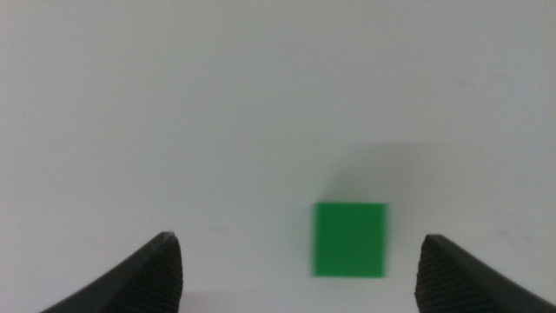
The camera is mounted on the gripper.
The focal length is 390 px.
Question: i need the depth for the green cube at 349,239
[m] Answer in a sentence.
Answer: In camera coordinates, the green cube at 349,239 has a depth of 0.271 m.

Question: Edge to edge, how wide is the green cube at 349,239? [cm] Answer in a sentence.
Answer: Side to side, the width of the green cube at 349,239 is about 4.8 cm.

